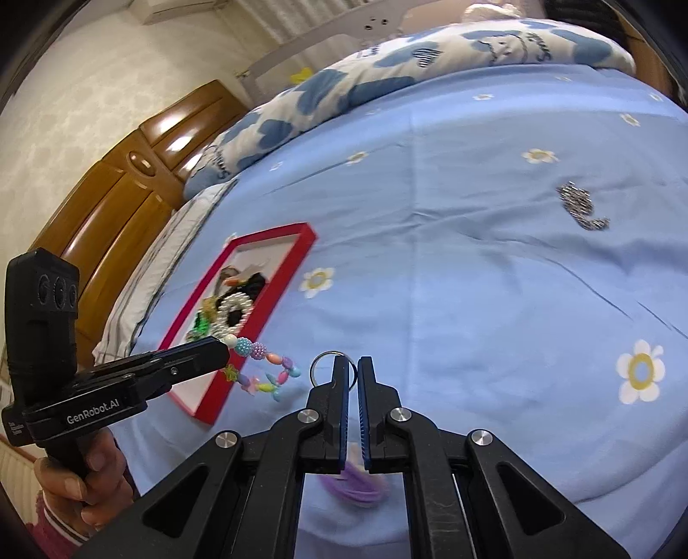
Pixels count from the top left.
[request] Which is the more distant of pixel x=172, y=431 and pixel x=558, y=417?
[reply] pixel x=172, y=431
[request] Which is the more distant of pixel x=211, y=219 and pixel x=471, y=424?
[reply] pixel x=211, y=219
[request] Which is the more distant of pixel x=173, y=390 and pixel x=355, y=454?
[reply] pixel x=173, y=390
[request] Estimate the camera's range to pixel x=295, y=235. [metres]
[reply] 0.384 meters
